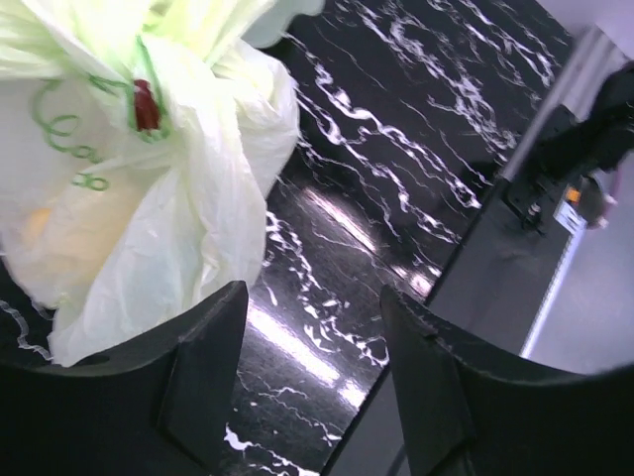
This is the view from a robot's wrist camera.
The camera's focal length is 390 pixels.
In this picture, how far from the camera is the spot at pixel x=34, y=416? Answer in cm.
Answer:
4.3 centimetres
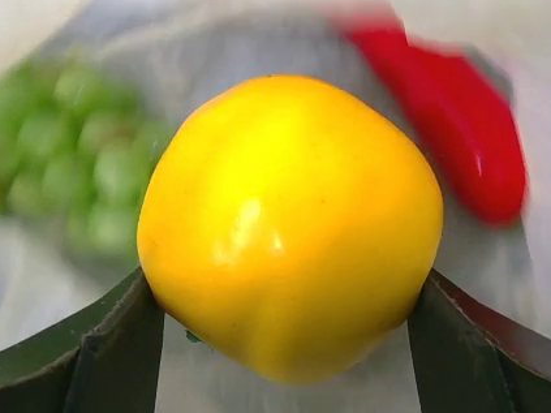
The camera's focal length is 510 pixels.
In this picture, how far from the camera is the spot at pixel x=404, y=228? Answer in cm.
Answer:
11.3 centimetres
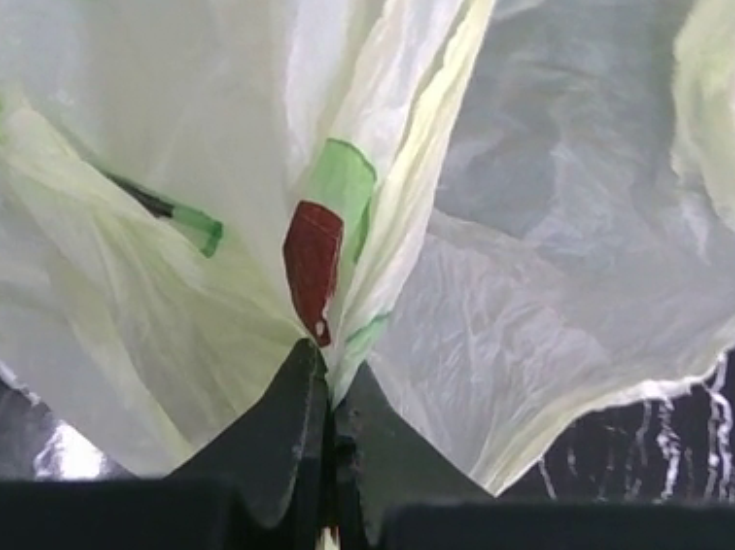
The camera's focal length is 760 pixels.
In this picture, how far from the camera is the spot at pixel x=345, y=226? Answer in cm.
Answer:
12.4 centimetres
